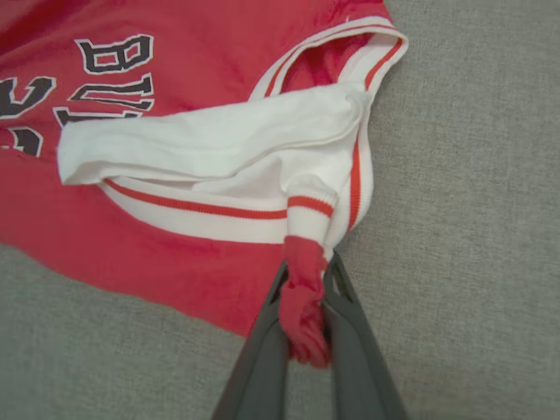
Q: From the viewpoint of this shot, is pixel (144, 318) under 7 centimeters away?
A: Nope
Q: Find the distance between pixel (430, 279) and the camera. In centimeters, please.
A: 12.2 centimeters
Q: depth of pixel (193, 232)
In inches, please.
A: 5.1 inches
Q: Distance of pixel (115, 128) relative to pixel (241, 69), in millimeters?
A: 75 millimeters
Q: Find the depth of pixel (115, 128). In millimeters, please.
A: 133 millimeters
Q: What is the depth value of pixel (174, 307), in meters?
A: 0.137 meters
